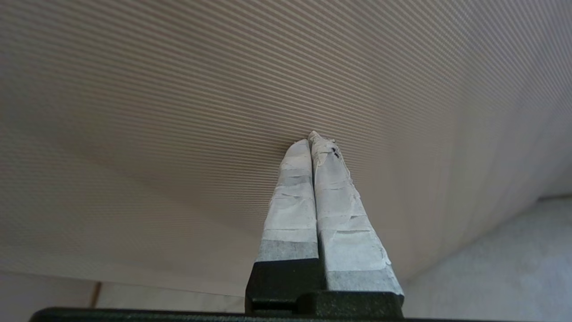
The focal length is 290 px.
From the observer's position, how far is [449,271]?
0.637 m

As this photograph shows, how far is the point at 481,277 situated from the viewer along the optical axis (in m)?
0.607

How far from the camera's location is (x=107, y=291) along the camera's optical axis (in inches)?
40.44

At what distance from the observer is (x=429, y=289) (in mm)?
637

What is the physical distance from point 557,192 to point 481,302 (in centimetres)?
28.0

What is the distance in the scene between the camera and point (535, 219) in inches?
24.22

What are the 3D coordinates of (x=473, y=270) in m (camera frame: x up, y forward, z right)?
(-0.237, 0.619, 0.407)

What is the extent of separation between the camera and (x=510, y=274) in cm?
59.0

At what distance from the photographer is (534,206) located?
630 millimetres

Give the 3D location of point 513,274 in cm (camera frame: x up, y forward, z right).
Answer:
(-23.4, 58.7, 47.0)

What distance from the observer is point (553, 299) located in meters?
0.546

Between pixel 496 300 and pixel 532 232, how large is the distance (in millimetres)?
168

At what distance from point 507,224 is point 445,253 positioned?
0.497 feet

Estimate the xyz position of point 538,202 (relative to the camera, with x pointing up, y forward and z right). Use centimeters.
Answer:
(-9.0, 62.9, 55.9)

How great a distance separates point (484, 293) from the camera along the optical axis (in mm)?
593
